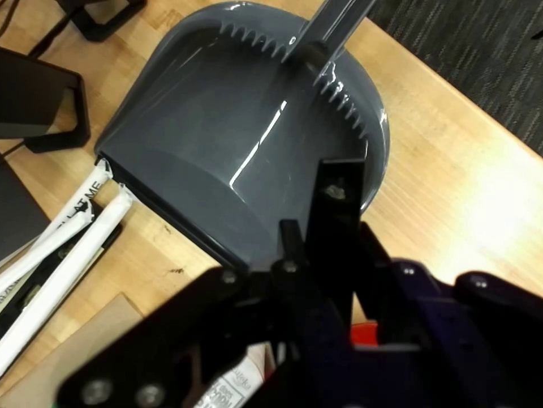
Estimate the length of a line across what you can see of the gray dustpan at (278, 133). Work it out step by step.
Actual size ~ 25.3 cm
Edges: (100, 138), (389, 131)
Size in pixels = sqrt((389 - 100)**2 + (138 - 131)**2) = 289 px
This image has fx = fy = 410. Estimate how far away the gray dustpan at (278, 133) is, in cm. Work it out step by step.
Distance = focal length * actual size / size in pixels = 410 * 25.3 / 289 = 35.9 cm
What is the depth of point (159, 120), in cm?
38.1
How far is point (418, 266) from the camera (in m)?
0.13
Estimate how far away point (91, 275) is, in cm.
39.6
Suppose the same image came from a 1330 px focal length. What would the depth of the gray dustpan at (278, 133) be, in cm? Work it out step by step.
Distance = focal length * actual size / size in pixels = 1330 * 25.3 / 289 = 116.4 cm
